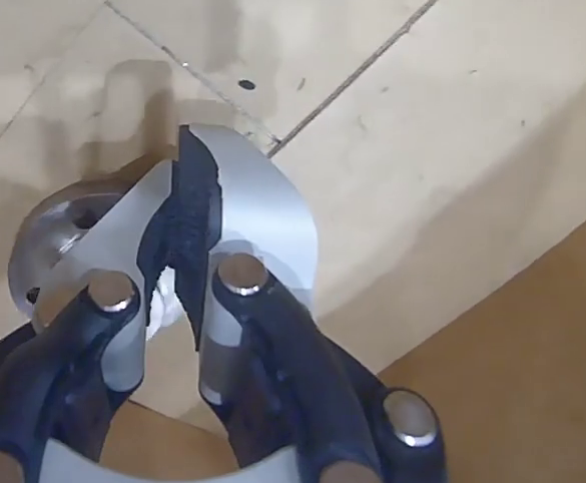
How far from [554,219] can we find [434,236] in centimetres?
4.6

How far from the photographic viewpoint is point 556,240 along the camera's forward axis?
0.195 meters

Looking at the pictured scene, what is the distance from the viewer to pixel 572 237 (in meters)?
0.190

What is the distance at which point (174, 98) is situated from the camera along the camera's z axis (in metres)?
0.118

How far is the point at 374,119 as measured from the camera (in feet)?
0.463

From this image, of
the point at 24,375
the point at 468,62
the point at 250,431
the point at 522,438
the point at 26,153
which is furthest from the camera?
the point at 522,438

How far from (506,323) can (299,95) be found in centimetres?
11.7

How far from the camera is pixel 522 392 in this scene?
181mm

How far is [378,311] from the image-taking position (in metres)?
0.196

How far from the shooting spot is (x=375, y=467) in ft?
0.225

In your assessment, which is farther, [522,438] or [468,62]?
[522,438]

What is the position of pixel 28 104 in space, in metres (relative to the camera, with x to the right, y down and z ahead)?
(-0.065, -0.033, 0.105)

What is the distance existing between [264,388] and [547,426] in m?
0.124

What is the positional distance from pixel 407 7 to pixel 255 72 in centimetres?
4.2

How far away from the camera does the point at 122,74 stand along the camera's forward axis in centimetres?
10.9

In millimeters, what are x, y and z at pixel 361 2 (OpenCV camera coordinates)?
(17, -59, 118)

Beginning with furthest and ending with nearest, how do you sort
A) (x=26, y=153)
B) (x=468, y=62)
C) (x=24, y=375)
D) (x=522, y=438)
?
(x=522, y=438), (x=468, y=62), (x=26, y=153), (x=24, y=375)

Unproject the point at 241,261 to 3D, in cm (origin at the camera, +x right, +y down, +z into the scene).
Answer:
(-1.0, 0.4, 9.2)

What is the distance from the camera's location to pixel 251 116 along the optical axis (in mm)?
128

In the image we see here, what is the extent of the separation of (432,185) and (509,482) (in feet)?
0.312

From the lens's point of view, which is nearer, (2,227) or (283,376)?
(283,376)
